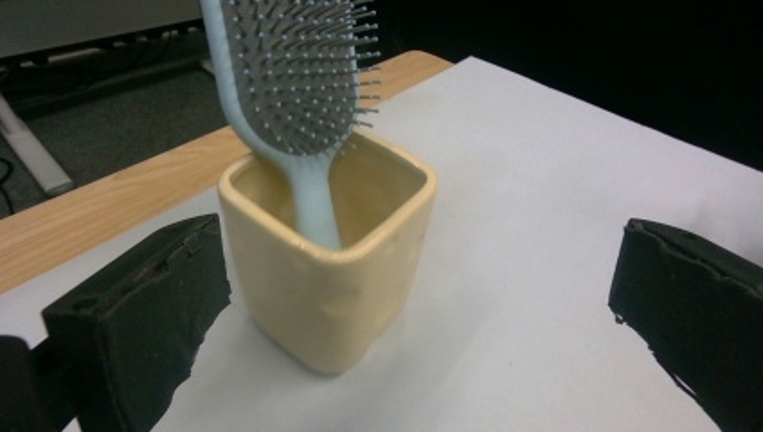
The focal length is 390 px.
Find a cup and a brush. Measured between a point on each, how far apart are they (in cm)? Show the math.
Cup: at (324, 296), depth: about 16.4 cm
Brush: at (285, 42), depth: about 17.2 cm
Gap in the image plane: about 11.2 cm
Depth gap = 17.2 - 16.4 = 0.8 cm
Straight-line distance = sqrt(gap in the image plane^2 + depth gap^2) = sqrt(11.2^2 + 0.8^2) = 11.2 cm
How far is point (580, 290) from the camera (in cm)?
29.3
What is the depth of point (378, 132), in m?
0.412
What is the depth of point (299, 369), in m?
0.227
